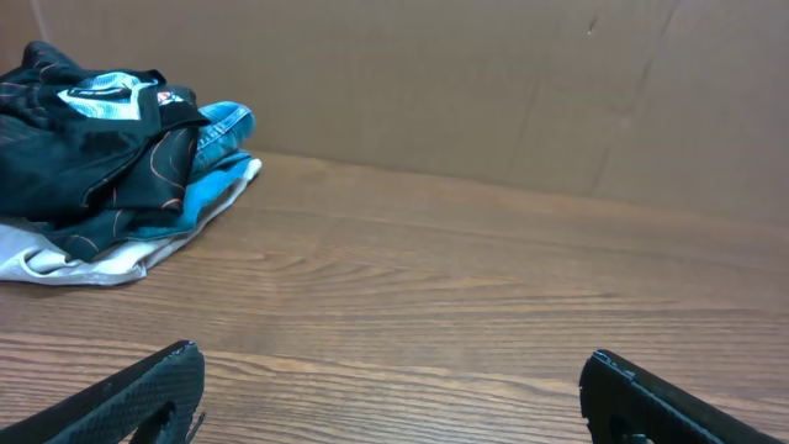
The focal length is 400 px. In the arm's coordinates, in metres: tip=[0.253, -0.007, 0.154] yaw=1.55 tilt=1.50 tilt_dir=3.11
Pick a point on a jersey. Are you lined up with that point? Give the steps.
Jersey: pixel (106, 156)
Where the gripper would land if it went straight down: below the picture
Offset right in the picture ~ -0.227 m
Offset up in the picture ~ 0.239 m
Picture right, in the arm's axes = (cos(yaw), sin(yaw)) = (cos(1.55), sin(1.55)) = (0.021, 1.000)
Picture up, in the arm's axes = (-sin(yaw), cos(yaw)) = (-1.000, 0.021)
Move = offset right * picture right + offset up * picture up = -0.227 * (0.021, 1.000) + 0.239 * (-1.000, 0.021) = (-0.244, -0.222) m
New position = tip + move = (0.253, -0.007) + (-0.244, -0.222) = (0.009, -0.229) m
Distance to move = sqrt((-0.244)**2 + (-0.222)**2) = 0.330 m
Lined up (within 0.02 m)? 0.330 >= 0.02, so no
